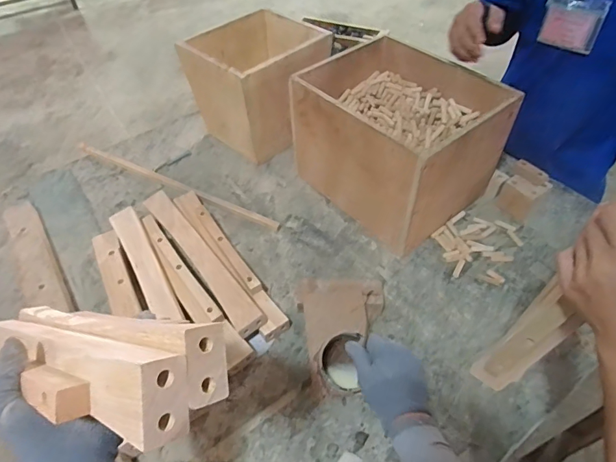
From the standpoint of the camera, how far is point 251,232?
832 mm

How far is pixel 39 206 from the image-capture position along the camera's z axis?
0.905 meters

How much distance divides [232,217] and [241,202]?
5.0 centimetres

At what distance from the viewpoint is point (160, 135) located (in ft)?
3.517

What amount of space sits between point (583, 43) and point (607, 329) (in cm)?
61.5

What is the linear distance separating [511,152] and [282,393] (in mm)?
720

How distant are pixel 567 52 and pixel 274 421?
828mm

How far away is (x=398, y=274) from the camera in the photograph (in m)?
0.753

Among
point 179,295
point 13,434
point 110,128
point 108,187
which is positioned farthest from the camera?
point 110,128

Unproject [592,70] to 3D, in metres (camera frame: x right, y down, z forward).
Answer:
(0.517, -0.292, 0.744)

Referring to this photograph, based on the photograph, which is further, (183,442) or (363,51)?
(363,51)

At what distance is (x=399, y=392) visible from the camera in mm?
459

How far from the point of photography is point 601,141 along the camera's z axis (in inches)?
32.79

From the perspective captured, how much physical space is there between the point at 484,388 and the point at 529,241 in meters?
0.317

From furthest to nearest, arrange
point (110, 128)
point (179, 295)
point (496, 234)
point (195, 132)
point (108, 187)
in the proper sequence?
point (110, 128) → point (195, 132) → point (108, 187) → point (496, 234) → point (179, 295)

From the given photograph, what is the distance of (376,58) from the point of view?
0.891 meters

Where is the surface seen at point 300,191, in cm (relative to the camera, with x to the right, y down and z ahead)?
(-1.7, -8.9, 91.1)

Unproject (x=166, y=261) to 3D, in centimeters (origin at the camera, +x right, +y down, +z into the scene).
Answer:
(-25.2, 5.5, 73.0)

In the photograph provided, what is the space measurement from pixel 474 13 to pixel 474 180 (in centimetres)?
29.1

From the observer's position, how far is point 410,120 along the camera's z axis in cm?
80.8

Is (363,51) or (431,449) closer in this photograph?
(431,449)

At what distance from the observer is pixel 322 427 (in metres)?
0.587

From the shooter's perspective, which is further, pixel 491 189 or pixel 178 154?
pixel 178 154
